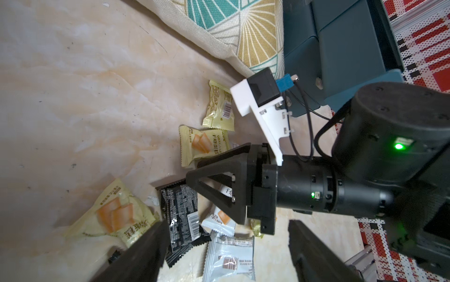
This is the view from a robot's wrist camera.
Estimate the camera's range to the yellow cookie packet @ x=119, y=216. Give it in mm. about 145 mm
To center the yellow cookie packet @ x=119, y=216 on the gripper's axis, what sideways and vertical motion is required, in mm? left by 99 mm, then down by 36 mm
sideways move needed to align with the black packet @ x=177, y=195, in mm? left by 60 mm
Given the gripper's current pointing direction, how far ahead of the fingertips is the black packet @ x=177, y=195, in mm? about 79 mm
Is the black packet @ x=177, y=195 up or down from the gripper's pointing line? down
